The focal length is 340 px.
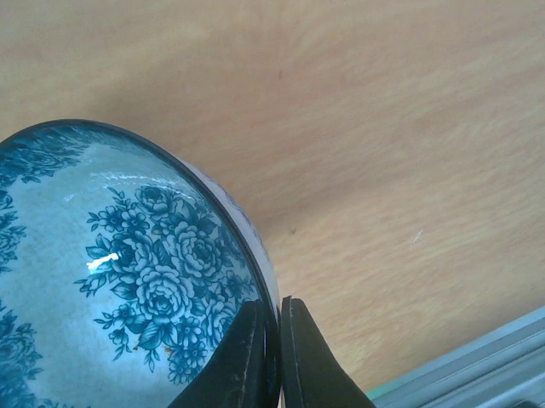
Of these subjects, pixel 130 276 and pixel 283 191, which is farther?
pixel 283 191

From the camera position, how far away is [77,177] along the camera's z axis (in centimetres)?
12.2

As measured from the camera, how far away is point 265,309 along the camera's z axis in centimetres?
8.3

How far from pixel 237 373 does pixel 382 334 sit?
172 mm

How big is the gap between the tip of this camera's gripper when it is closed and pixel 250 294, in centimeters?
2.0

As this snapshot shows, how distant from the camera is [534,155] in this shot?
0.732ft

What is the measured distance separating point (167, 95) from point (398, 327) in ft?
0.631

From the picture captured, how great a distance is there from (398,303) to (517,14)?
20.7cm

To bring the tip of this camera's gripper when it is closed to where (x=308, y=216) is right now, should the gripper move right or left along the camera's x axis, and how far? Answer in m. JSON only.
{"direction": "right", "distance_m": 0.022}

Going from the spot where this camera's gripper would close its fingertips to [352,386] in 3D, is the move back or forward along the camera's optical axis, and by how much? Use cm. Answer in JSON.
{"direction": "back", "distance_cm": 4.3}

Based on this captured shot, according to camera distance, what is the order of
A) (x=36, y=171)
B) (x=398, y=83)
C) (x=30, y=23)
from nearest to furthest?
(x=36, y=171) < (x=30, y=23) < (x=398, y=83)

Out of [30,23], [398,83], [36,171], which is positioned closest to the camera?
[36,171]

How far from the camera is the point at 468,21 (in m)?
0.215

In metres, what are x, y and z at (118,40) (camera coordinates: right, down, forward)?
(-0.081, -0.086, 0.177)

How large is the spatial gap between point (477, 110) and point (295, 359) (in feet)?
0.721

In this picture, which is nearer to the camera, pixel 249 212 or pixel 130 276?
pixel 130 276

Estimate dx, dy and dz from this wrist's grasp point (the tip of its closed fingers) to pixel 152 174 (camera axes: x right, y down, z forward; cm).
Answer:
(-4.2, -4.3, 2.2)

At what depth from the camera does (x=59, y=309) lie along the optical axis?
131 mm

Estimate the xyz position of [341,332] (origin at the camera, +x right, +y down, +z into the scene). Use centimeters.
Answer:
(4.3, 7.8, 19.8)

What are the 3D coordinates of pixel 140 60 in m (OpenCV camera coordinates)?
(-0.070, -0.076, 0.179)

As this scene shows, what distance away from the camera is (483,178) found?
0.216m

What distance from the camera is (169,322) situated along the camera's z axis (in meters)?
0.136

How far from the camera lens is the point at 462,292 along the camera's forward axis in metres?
0.213

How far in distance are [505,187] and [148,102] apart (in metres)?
0.229

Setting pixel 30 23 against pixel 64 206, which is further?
pixel 30 23

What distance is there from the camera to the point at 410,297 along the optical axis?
0.677ft

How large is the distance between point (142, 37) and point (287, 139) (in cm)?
9.6
